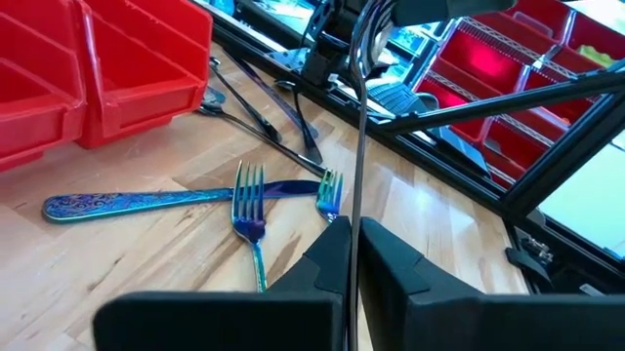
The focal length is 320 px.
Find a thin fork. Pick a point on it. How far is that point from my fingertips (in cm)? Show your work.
Where the fingertips would meet: at (344, 233), depth ≈ 11.0 cm
Thin fork: at (248, 215), depth ≈ 24.1 cm
Forward = object depth - fingertip depth = 24.1 - 11.0 = 13.1 cm
Right of the fingertips ≈ -6.1 cm
Down from the fingertips ≈ 1.0 cm
Straight-line distance = √(forward² + right² + down²) = √(13.1² + (-6.1)² + 1.0²) = 14.5 cm
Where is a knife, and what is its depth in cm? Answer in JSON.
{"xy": [72, 208], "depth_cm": 18.3}
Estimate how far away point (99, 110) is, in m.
0.190
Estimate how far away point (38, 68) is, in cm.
17.7
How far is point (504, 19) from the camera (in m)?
1.922
